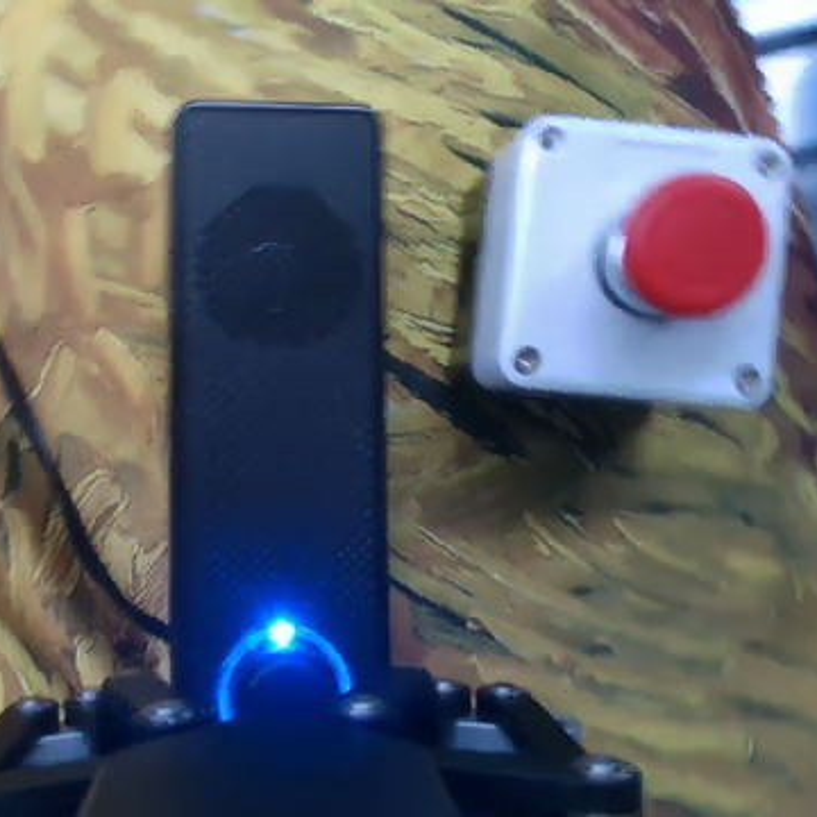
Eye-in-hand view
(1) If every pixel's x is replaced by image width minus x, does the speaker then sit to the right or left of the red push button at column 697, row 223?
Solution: right
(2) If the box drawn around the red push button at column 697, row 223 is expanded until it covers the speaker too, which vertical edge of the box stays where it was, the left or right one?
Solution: right
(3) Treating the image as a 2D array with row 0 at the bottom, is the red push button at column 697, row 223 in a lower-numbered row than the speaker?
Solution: no
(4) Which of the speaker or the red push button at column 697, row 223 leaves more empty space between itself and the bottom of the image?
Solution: the red push button
